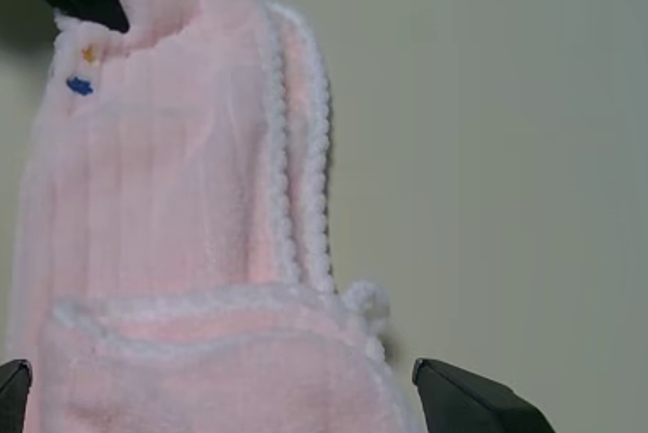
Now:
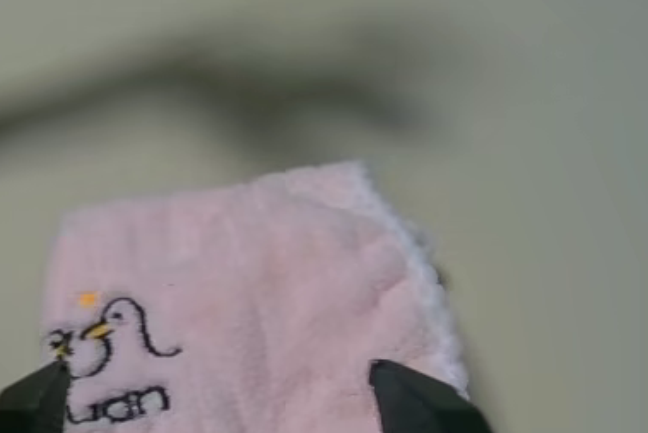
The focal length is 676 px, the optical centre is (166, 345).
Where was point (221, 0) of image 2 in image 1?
out of view
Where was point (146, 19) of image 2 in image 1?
out of view
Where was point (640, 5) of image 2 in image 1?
out of view
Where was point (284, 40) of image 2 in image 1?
out of view
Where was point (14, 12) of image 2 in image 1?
out of view
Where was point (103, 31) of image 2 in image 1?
out of view
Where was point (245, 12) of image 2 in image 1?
out of view
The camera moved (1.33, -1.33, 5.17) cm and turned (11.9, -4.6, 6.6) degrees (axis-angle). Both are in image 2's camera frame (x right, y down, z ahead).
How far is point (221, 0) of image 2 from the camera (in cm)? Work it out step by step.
Same point in image 1: out of view, so can't triangulate
Depth by eye ~ 42.2 cm
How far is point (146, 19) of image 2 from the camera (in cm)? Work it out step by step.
Same point in image 1: out of view, so can't triangulate
Depth by eye ~ 42.7 cm
